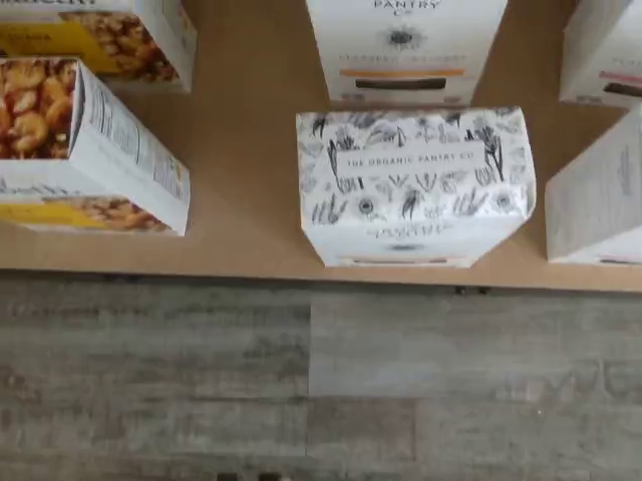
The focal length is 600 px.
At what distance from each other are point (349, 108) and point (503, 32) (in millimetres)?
150

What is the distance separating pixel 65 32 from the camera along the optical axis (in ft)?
1.43

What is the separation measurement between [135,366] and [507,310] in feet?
1.15

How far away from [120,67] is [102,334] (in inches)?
9.87

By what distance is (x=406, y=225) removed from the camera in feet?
1.08

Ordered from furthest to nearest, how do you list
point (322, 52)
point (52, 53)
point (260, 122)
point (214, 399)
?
point (214, 399) > point (260, 122) > point (52, 53) > point (322, 52)

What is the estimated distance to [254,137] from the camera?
52.4 cm

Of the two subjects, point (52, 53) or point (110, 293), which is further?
point (110, 293)

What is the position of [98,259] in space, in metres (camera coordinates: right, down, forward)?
(-0.197, 0.006, 0.518)

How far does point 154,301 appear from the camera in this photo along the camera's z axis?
1.917 feet

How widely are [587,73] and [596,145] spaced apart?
101mm

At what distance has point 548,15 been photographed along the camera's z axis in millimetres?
528

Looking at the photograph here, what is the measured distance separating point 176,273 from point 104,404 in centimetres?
16.0

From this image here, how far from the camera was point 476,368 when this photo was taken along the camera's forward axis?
0.55 m

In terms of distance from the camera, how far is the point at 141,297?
0.59m

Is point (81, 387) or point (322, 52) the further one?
point (81, 387)

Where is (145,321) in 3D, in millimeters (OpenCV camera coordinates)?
(-176, 67, 582)

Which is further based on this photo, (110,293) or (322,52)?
(110,293)

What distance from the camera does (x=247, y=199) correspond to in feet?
1.69

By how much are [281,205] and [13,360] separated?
30.7cm

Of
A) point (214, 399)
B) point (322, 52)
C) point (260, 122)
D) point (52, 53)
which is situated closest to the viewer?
point (322, 52)

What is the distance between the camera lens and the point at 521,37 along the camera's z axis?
52.7cm

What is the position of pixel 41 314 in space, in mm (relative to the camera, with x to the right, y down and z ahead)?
(-279, 61, 590)
